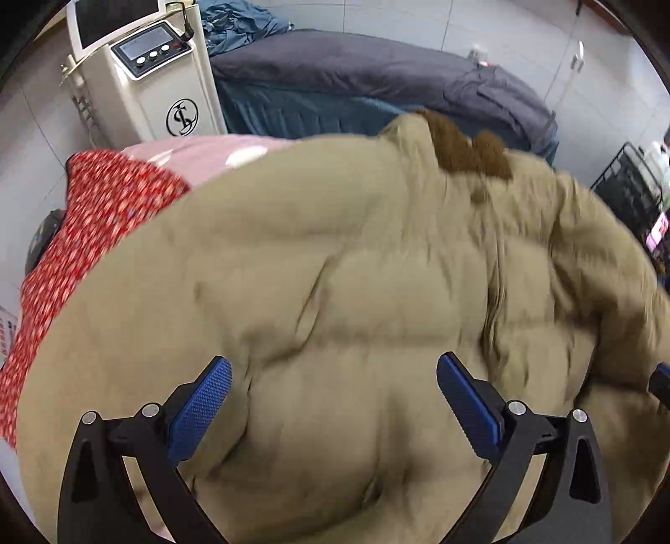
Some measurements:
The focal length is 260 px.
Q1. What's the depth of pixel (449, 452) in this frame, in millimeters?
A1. 149 mm

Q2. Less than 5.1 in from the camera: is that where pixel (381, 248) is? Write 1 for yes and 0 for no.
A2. 0

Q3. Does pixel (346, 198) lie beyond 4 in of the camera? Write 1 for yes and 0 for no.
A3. 1

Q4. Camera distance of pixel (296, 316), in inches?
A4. 7.0 in

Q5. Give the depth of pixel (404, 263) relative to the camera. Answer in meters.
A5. 0.217 m

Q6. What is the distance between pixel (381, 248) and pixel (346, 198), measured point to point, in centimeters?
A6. 5.5 cm

